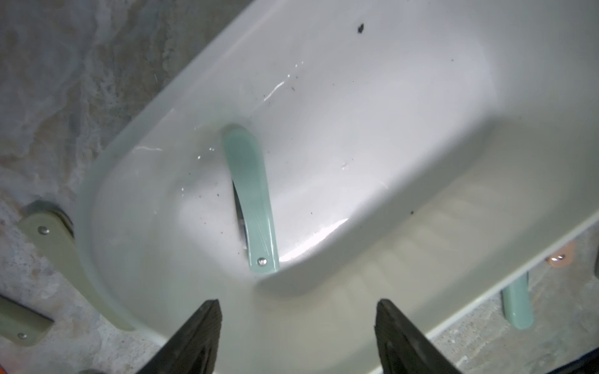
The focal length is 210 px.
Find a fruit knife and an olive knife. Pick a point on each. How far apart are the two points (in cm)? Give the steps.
Fruit knife: pixel (251, 197), depth ≈ 12.9 cm
Olive knife: pixel (55, 246), depth ≈ 14.3 cm
Difference in the image plane ≈ 14.1 cm
Depth difference = 14.3 - 12.9 = 1.4 cm
Total distance = √(difference in the image plane² + depth difference²) = √(14.1² + 1.4²) = 14.2 cm
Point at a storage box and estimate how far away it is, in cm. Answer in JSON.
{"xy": [389, 259], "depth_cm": 16.8}
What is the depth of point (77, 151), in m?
0.129
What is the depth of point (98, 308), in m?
0.160
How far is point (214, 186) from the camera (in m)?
0.142
